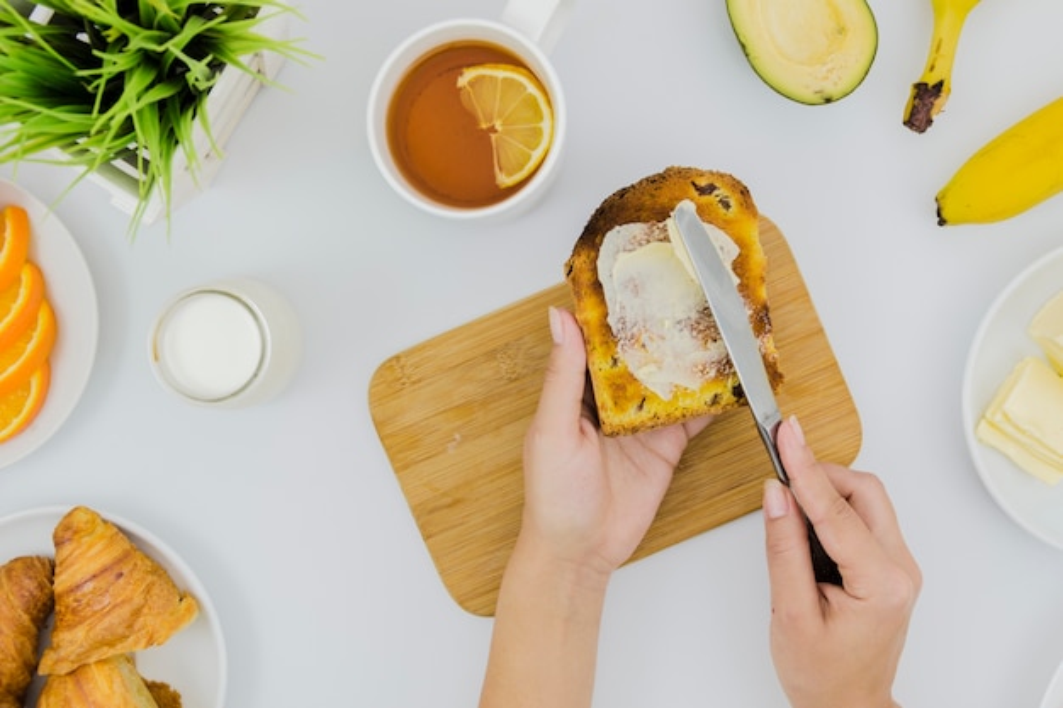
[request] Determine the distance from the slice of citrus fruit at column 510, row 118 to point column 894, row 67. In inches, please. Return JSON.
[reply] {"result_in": 8.1}
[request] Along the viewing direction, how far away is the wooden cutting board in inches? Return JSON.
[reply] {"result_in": 30.1}
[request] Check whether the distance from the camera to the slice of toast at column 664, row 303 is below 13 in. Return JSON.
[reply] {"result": false}
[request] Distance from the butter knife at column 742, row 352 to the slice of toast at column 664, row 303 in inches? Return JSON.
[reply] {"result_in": 1.7}
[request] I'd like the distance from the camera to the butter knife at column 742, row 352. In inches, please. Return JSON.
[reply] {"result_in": 26.8}
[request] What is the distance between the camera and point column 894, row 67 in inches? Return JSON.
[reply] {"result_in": 30.2}
